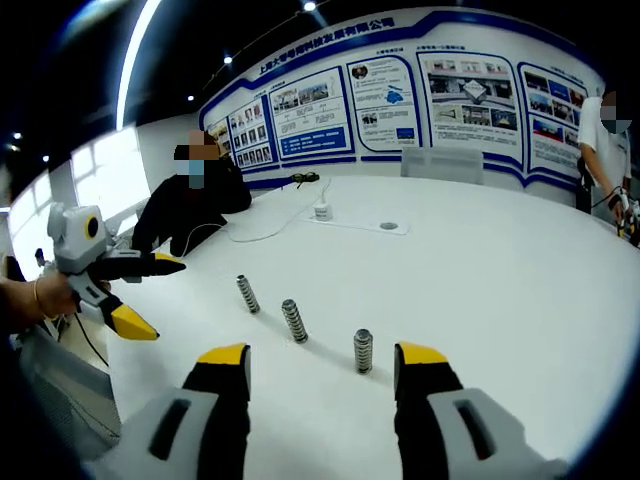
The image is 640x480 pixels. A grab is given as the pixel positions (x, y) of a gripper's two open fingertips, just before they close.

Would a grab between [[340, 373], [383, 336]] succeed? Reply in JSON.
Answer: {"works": true}

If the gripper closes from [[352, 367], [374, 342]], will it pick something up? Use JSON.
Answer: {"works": true}

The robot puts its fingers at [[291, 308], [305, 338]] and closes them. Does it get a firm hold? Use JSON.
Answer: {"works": true}

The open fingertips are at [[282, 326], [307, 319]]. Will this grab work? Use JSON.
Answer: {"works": true}

